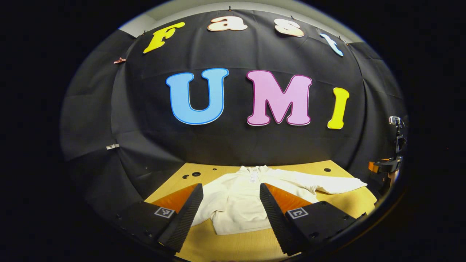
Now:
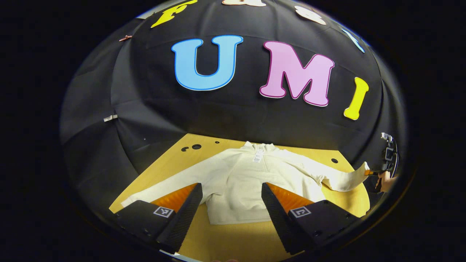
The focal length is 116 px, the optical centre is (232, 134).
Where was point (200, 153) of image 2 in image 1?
[200, 179]
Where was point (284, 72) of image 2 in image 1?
[266, 101]
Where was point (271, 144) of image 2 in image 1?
[264, 165]
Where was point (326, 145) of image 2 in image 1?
[317, 158]
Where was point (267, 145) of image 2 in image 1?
[260, 167]
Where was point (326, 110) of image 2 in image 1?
[309, 126]
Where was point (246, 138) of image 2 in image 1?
[241, 163]
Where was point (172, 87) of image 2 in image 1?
[169, 120]
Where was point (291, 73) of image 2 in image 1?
[273, 100]
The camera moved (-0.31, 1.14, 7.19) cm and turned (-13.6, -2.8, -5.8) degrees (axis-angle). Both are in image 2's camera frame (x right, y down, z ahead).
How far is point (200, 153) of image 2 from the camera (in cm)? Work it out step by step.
Match in image 1: (200, 179)
Lens distortion: too large to triangulate
Estimated depth ~ 56.4 cm
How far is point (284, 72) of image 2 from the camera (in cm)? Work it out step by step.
Match in image 1: (266, 101)
Lens distortion: too large to triangulate
Estimated depth ~ 37.2 cm
